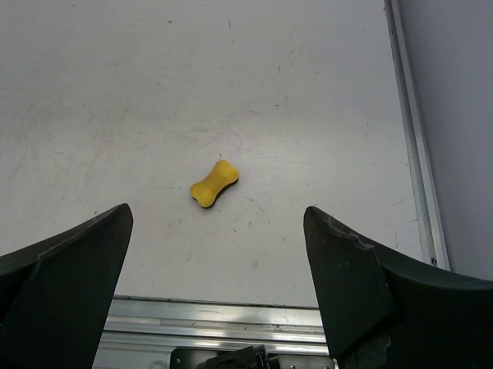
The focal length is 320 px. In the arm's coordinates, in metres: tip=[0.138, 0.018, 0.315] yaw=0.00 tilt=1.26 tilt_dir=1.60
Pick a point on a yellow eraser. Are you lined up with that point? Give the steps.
Yellow eraser: pixel (223, 175)
Going straight down, the gripper lands at: (247, 272)
Error right in the picture ≈ -0.030 m
Error up in the picture ≈ 0.132 m
Picture right, in the arm's axes = (cos(yaw), sin(yaw)) = (cos(0.00), sin(0.00)) = (1.000, 0.000)
Picture up, in the arm's axes = (-sin(yaw), cos(yaw)) = (0.000, 1.000)
Move = error right × picture right + error up × picture up = -0.030 × (1.000, 0.000) + 0.132 × (0.000, 1.000) = (-0.030, 0.132) m
Target = tip + move = (0.138, 0.018) + (-0.030, 0.132) = (0.108, 0.150) m
Distance to move = √((-0.030)² + 0.132²) = 0.135 m
Lined up (within 0.02 m)? 0.135 ≥ 0.02, so no
